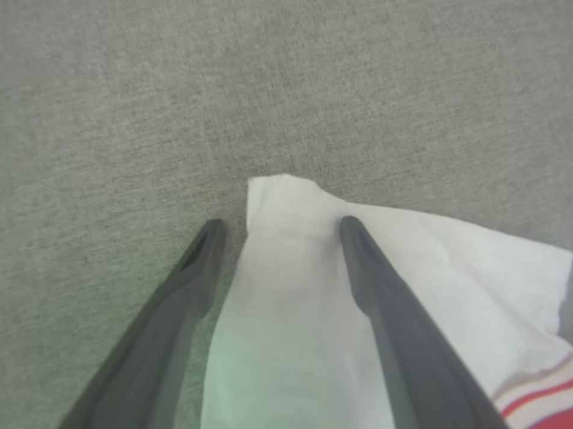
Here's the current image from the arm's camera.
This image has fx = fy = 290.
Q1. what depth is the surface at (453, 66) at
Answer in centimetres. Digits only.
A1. 11.6

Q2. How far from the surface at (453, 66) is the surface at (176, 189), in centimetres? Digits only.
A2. 12.2

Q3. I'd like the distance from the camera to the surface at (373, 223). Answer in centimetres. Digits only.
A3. 11.1

